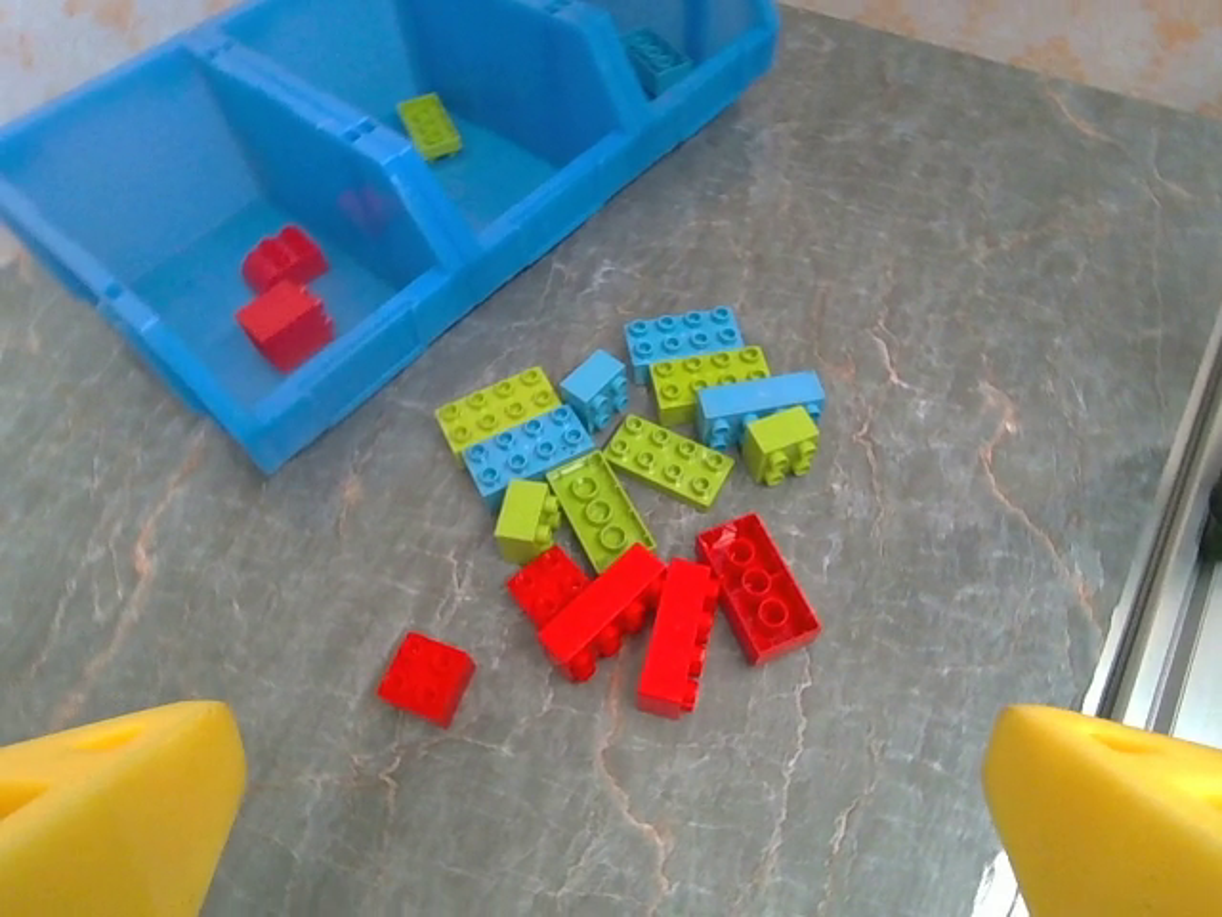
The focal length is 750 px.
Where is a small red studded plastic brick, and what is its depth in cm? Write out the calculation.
Position in the image: (669, 688)
Opposite edges: (662, 716), (698, 563)
Size in the image = √((698 - 662)² + (716 - 563)²) = 157 px
Physical size ≈ 6.8 cm
Depth = focal length × physical size / size in the image = 750 × 6.8 / 157 = 32.5 cm
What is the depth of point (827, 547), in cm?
37.6
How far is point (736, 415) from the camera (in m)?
0.39
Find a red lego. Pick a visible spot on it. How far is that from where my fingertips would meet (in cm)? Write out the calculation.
Where the fingertips would meet: pixel (611, 738), depth ≈ 9.4 cm
Red lego: pixel (770, 612), depth ≈ 34.2 cm
Ahead = object depth - fingertip depth = 34.2 - 9.4 = 24.8 cm
Right of the fingertips ≈ 7.6 cm
Down from the fingertips ≈ 3.4 cm
Total distance = √(ahead² + right² + down²) = √(24.8² + 7.6² + 3.4²) = 26.2 cm
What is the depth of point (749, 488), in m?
0.40
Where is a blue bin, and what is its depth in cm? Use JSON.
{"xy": [252, 125], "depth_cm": 46.2}
